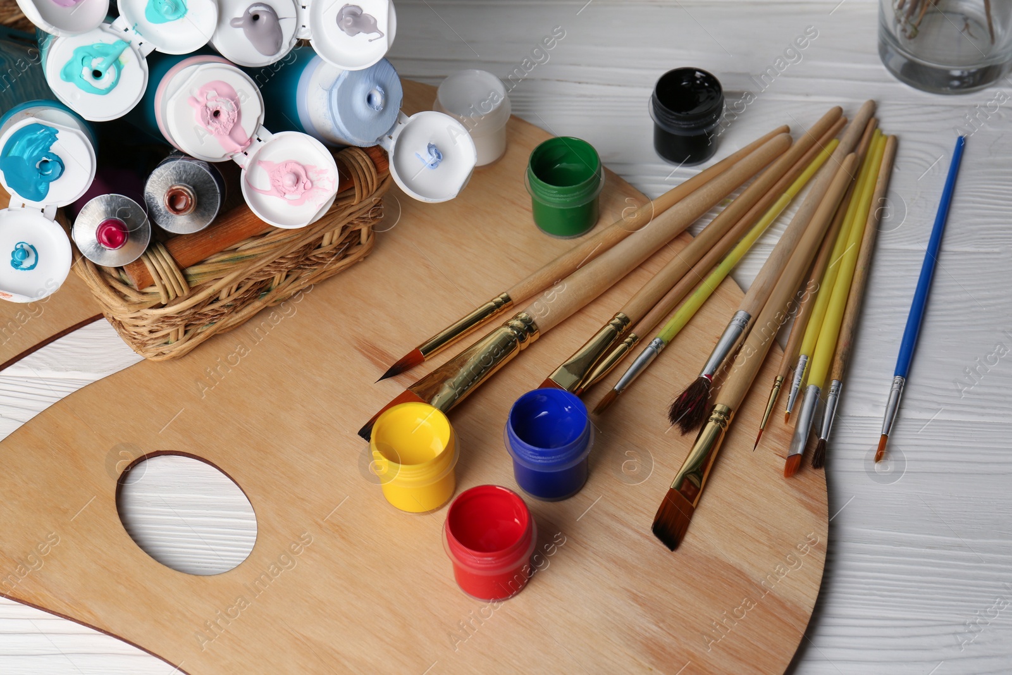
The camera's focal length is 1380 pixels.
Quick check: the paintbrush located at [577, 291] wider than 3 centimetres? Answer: nope
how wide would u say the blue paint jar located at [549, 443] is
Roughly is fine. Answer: 3 centimetres
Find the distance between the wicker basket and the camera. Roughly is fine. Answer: 50 centimetres
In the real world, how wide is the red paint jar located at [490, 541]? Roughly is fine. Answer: 3 centimetres
